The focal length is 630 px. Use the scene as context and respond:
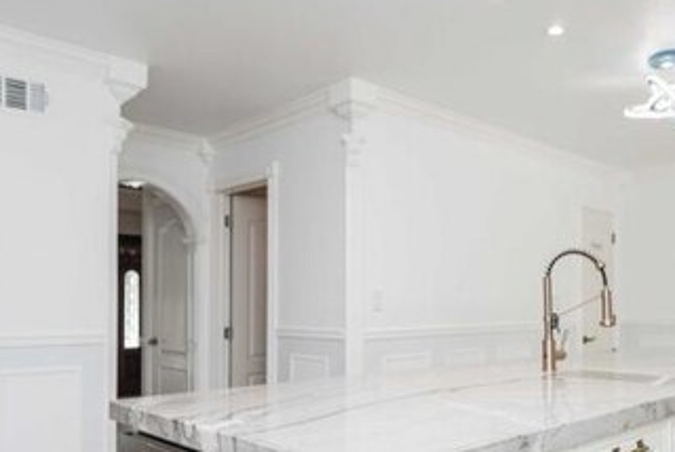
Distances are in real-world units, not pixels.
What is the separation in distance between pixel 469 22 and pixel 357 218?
4.26 feet

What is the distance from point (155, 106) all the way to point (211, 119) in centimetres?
40

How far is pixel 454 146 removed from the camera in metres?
4.45

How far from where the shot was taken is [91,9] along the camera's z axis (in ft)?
9.82

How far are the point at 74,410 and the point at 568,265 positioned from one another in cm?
398

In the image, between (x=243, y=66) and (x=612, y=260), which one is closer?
(x=243, y=66)

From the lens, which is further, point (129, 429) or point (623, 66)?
point (623, 66)

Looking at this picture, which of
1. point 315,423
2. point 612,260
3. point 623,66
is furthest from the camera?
point 612,260

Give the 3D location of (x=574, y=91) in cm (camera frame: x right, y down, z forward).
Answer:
(146, -81, 390)

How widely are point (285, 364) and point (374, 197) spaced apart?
1247 millimetres

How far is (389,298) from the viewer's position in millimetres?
3924

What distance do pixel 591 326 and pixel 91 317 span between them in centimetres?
426

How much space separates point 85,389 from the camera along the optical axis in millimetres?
3272

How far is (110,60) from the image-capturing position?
11.5 feet

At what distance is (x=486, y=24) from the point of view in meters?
3.01

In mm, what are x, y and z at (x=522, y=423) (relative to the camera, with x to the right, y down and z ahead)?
(386, 412, 1257)

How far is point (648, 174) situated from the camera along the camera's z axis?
586cm

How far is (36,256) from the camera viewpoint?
126 inches

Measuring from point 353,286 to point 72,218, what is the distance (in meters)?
1.53

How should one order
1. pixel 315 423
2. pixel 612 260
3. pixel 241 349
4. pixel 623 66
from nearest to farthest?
pixel 315 423 < pixel 623 66 < pixel 241 349 < pixel 612 260

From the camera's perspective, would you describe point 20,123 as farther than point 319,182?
No

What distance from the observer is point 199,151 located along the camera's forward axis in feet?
16.2

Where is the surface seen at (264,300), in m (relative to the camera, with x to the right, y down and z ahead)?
(-0.57, 0.61, 5.09)
